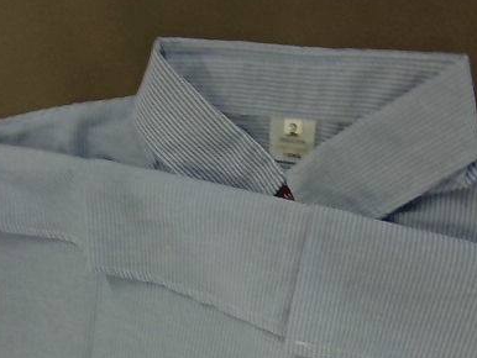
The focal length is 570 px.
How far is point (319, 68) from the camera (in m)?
0.298
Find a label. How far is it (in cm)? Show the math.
Pixel: (291, 132)
Opposite edges: (270, 139), (314, 143)
Size in pixels = sqrt((314 - 270)^2 + (143 - 139)^2) = 44 px
Real size ≈ 2.5 cm
Depth = focal length * real size / size in pixels = 570 * 2.5 / 44 = 32.4 cm
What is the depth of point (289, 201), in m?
0.307
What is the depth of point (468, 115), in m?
0.271
